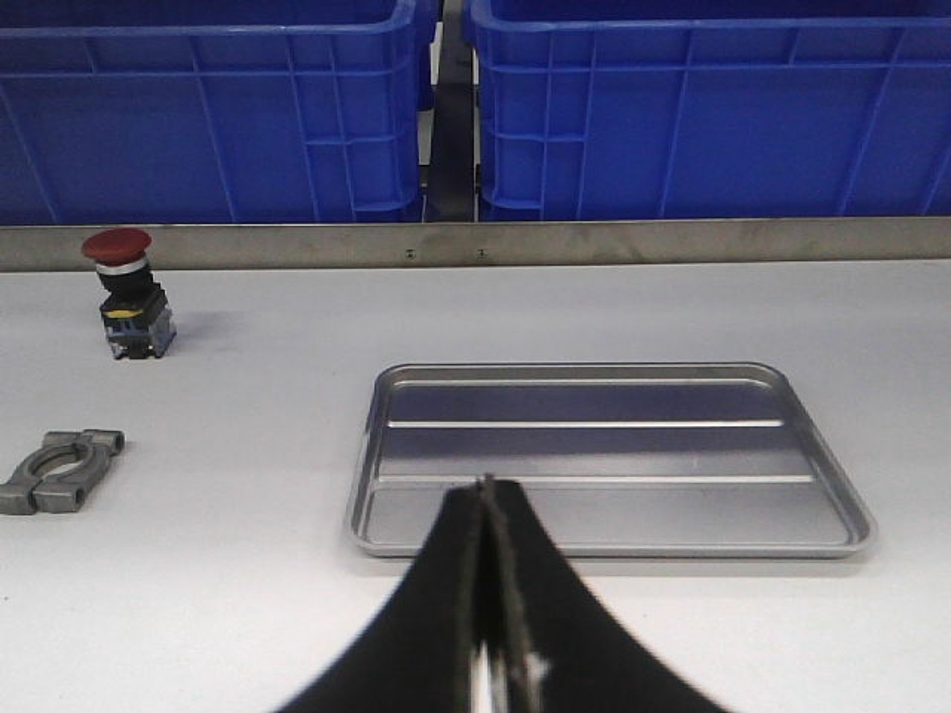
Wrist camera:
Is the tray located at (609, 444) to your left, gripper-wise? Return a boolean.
false

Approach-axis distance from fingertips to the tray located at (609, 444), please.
23.4 centimeters

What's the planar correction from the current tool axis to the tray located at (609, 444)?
6.9 centimeters right and 11.2 centimeters down

